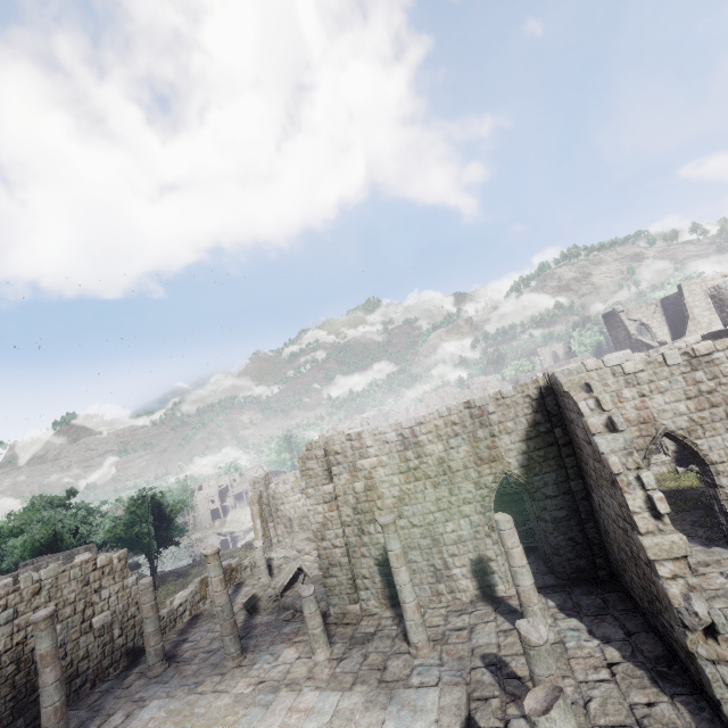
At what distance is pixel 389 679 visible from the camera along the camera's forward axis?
33.3 feet

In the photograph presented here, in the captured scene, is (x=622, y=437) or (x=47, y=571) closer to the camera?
(x=622, y=437)

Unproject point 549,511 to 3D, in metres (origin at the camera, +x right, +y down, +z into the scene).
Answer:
(6.53, 5.17, 12.77)

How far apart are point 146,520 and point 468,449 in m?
32.4

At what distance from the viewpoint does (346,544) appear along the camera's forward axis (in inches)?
582

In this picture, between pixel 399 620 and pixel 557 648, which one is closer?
pixel 557 648

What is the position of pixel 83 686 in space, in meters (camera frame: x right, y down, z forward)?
(-10.50, 12.08, 13.63)

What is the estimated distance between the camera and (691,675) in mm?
7551

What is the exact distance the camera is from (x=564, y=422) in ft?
40.7

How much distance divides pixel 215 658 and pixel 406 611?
8.29 m

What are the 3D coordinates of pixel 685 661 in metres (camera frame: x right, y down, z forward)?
(6.73, 6.23, 7.62)

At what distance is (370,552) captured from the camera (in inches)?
575

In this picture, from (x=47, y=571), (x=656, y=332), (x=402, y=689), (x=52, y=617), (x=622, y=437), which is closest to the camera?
(x=622, y=437)

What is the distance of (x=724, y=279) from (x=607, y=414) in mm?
28983

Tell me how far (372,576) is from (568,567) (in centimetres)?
712

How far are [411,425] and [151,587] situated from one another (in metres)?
12.1

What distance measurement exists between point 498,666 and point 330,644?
5.92 m

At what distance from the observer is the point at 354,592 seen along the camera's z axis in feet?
47.2

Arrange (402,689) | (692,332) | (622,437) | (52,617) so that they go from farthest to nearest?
1. (692,332)
2. (52,617)
3. (402,689)
4. (622,437)

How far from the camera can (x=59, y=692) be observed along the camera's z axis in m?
10.9

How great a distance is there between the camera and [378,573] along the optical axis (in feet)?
47.4

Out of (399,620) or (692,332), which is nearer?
(399,620)

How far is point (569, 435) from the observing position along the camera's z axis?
12.3m
